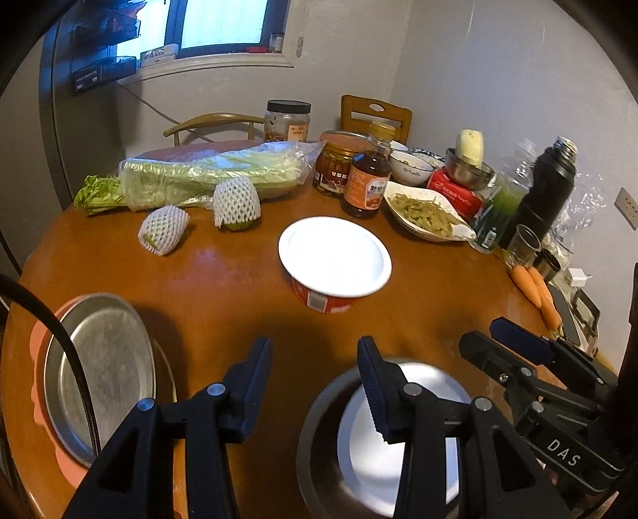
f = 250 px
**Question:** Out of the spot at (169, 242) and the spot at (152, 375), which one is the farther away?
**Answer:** the spot at (169, 242)

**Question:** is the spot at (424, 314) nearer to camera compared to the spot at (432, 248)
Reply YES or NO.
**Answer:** YES

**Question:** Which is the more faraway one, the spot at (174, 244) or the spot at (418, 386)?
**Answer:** the spot at (174, 244)

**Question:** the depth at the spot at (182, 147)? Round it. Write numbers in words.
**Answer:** fifty-two centimetres

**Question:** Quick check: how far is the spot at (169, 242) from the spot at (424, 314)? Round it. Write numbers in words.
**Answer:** thirty-one centimetres

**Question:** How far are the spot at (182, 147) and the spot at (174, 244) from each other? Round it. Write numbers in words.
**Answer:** forty-six centimetres

